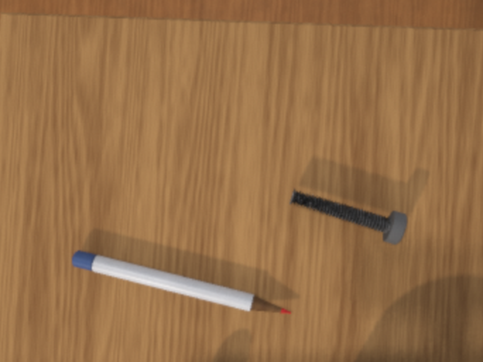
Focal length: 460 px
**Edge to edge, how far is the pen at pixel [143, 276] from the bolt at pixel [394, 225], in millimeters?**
47

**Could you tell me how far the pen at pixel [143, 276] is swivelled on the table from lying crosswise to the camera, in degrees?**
14

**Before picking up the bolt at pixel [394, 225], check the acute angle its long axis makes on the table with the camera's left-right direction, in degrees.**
17

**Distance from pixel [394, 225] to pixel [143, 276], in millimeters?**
121

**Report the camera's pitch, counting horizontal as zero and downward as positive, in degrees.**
82

